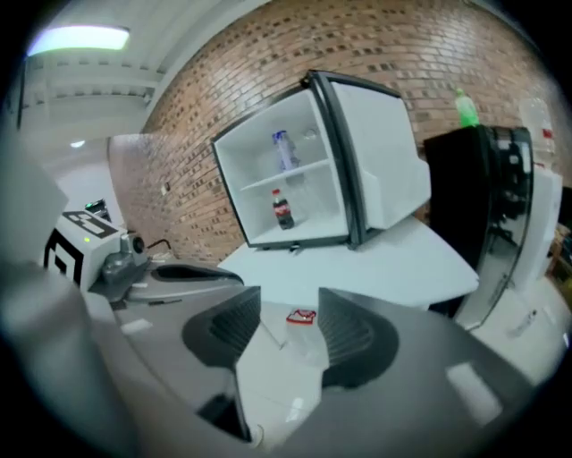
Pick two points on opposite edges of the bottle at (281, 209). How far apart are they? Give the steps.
Physical span ≈ 15.9 cm
Edge pixels: (275, 189), (288, 228)
Span in pixels = √((288 − 275)² + (228 − 189)²) = 41 px
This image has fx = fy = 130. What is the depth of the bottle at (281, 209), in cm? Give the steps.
Depth = focal length × physical span / span in pixels = 130 × 15.9 / 41 = 50.4 cm
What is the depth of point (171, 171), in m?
1.159
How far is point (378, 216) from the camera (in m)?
0.285
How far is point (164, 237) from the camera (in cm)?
188.6
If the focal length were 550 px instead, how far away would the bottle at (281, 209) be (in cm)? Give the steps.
Depth = focal length × physical span / span in pixels = 550 × 15.9 / 41 = 213.3 cm
